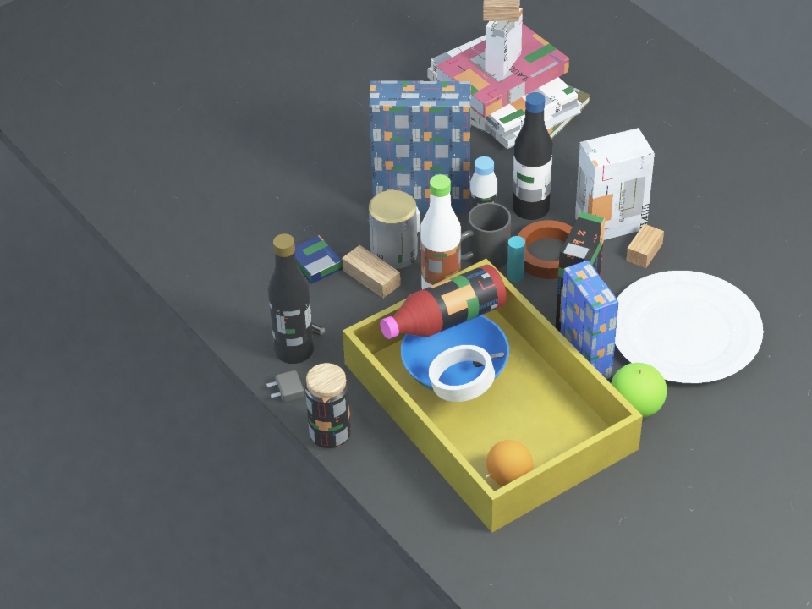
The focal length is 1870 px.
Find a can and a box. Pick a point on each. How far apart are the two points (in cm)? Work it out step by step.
Can: pixel (393, 227), depth ≈ 288.3 cm
Box: pixel (421, 139), depth ≈ 292.5 cm
Offset in the image plane ≈ 14.7 cm
Depth offset = 292.5 - 288.3 = 4.2 cm
Distance = sqrt(offset in the image plane^2 + depth offset^2) = sqrt(14.7^2 + 4.2^2) = 15.3 cm
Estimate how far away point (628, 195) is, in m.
2.935
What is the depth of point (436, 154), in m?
2.947
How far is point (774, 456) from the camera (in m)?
2.686
